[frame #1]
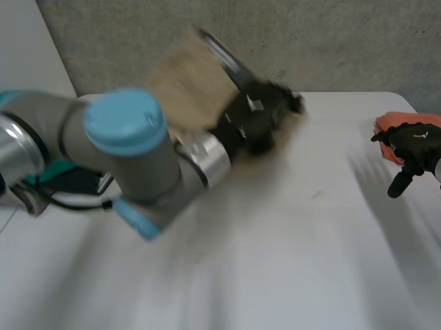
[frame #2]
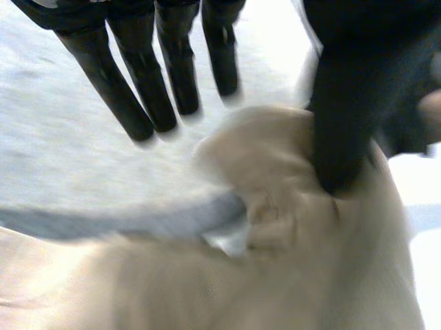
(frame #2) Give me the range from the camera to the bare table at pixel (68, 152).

Depth: 60.1 centimeters.

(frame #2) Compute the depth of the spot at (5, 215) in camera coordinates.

Depth: 48.6 centimeters.

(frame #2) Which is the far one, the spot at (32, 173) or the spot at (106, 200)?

The spot at (106, 200) is more distant.

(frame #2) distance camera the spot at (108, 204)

The camera is 63.3 centimeters from the spot at (108, 204).

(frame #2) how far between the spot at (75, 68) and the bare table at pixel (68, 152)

Roughly 21.2 centimeters.

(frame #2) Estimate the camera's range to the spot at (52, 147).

The spot at (52, 147) sits about 57.9 centimeters away.

